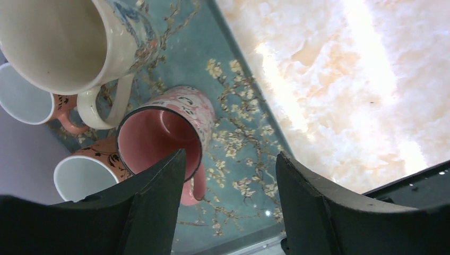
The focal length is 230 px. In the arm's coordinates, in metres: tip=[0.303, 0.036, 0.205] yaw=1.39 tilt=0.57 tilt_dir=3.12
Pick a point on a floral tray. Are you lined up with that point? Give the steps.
Floral tray: pixel (238, 212)
Where the gripper would land: (241, 102)
Offset right in the image ≈ -0.002 m
Offset up in the image ≈ -0.190 m
Image right, in the arm's axes = (cos(yaw), sin(yaw)) = (cos(1.39), sin(1.39)) = (0.180, 0.984)
Image up, in the arm's axes = (-sin(yaw), cos(yaw)) = (-0.984, 0.180)
Move = offset right * image right + offset up * image up = -0.002 * (0.180, 0.984) + (-0.190) * (-0.984, 0.180) = (0.187, -0.036) m
New position = tip + move = (0.303, 0.036) + (0.187, -0.036) = (0.490, 0.000) m
Length of the move = sqrt(0.187^2 + (-0.036)^2) = 0.190 m
Lined up (within 0.02 m)? 0.190 >= 0.02, so no
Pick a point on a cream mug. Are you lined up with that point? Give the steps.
Cream mug: pixel (77, 44)
Where the gripper would land: (241, 102)
Offset right in the image ≈ -0.176 m
Offset up in the image ≈ 0.075 m
Image right, in the arm's axes = (cos(yaw), sin(yaw)) = (cos(1.39), sin(1.39)) = (0.180, 0.984)
Image up, in the arm's axes = (-sin(yaw), cos(yaw)) = (-0.984, 0.180)
Move = offset right * image right + offset up * image up = -0.176 * (0.180, 0.984) + 0.075 * (-0.984, 0.180) = (-0.105, -0.160) m
New position = tip + move = (0.303, 0.036) + (-0.105, -0.160) = (0.198, -0.124) m
Length of the move = sqrt((-0.105)^2 + (-0.160)^2) = 0.191 m
Lined up (within 0.02 m)? 0.191 >= 0.02, so no
